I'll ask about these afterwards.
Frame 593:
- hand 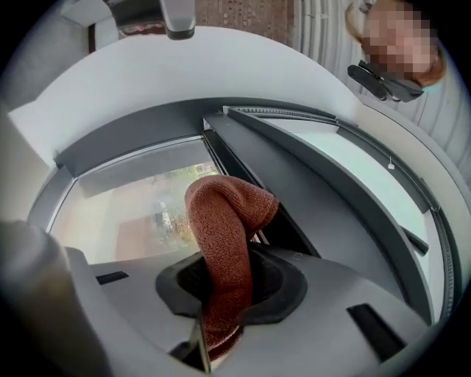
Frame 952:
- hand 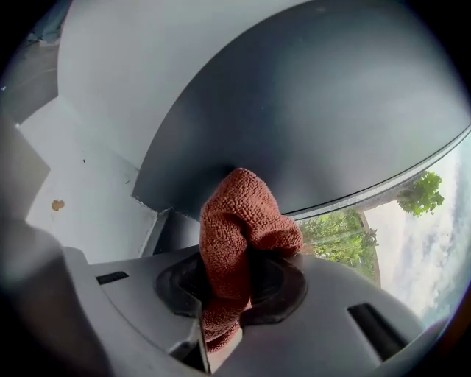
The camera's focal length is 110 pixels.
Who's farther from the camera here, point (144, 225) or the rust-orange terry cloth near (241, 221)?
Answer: point (144, 225)
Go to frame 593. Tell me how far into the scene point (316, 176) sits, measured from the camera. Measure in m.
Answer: 0.109 meters
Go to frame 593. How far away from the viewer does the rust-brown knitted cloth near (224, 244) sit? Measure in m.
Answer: 0.073 meters
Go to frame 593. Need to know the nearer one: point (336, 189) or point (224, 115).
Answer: point (336, 189)
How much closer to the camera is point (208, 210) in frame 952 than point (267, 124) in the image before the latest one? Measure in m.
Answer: 0.094 meters
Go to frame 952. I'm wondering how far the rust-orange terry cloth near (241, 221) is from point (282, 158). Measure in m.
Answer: 0.048 meters
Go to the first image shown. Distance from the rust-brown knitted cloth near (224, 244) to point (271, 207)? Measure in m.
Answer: 0.046 meters
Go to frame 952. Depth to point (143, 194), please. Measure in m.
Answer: 0.113 meters
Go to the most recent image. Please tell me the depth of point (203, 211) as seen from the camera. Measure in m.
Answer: 0.075 meters
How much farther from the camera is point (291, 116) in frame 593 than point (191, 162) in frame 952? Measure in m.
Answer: 0.311 meters
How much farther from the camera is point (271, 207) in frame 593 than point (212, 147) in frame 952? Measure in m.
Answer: 0.025 meters
